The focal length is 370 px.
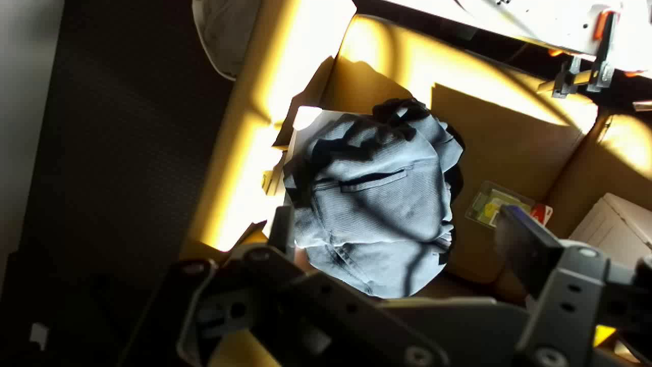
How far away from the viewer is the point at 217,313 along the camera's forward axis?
11.1 cm

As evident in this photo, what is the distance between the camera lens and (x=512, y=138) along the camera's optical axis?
0.792 meters

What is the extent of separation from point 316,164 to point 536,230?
1.702 ft

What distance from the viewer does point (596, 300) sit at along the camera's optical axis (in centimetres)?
8.8

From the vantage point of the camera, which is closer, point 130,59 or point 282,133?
point 282,133

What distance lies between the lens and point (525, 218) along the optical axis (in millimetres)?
143

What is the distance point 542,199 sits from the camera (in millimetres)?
829

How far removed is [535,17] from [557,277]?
0.547m

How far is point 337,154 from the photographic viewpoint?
638mm

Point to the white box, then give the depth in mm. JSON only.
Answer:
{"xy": [611, 225], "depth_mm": 688}

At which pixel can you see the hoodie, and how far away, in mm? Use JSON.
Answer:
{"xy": [382, 204], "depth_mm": 655}

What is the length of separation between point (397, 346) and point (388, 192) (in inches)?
23.43

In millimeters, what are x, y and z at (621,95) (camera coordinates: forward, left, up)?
(757, -594, 181)

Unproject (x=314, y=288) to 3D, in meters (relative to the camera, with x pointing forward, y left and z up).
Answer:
(0.093, 0.003, -0.026)

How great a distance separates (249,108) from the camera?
67.9 cm

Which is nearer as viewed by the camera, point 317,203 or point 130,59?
point 317,203

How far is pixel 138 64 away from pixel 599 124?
1.534 m

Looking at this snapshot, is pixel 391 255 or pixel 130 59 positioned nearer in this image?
pixel 391 255

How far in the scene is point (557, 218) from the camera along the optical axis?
813 mm

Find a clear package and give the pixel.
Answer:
(500,200)
